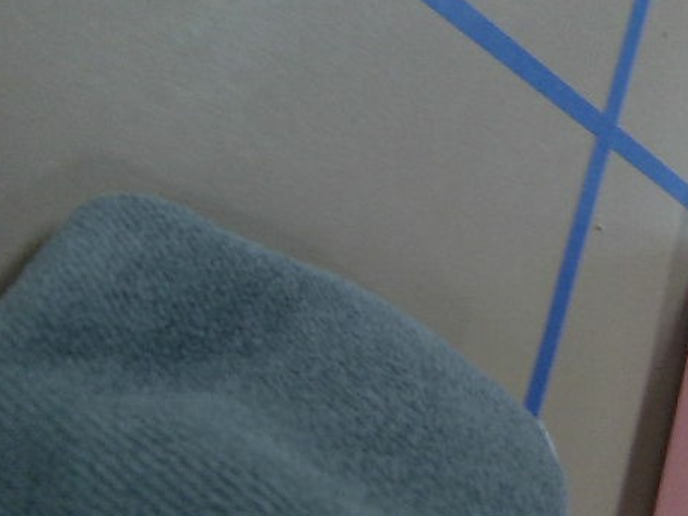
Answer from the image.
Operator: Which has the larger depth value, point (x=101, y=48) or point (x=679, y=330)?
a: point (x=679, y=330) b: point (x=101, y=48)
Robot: a
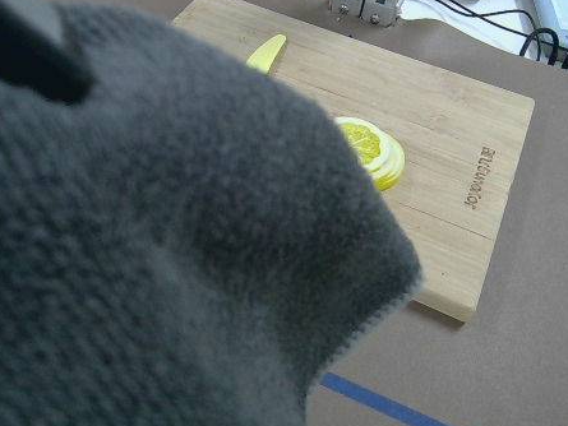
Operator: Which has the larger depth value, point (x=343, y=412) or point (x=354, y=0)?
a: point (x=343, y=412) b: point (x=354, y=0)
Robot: b
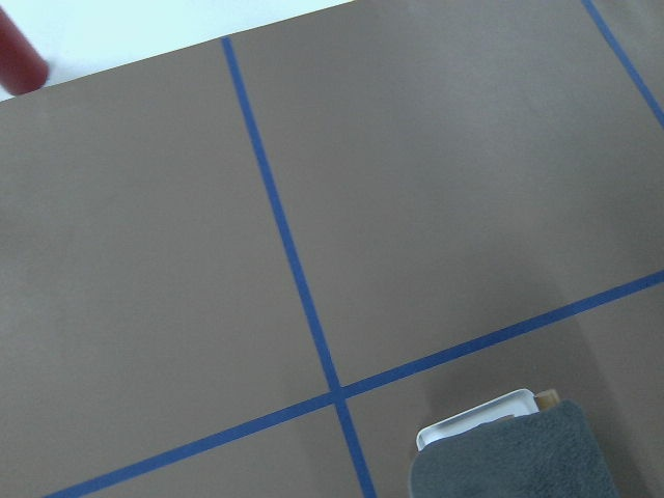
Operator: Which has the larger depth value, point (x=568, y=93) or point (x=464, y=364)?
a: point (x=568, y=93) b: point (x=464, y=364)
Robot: a
